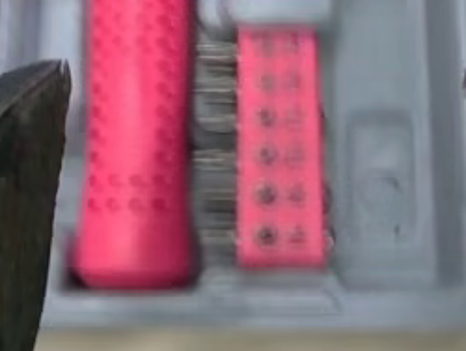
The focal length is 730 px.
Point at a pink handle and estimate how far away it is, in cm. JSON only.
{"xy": [133, 245], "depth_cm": 13.8}
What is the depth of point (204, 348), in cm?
15.3
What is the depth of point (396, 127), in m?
0.155
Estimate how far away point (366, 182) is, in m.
0.153
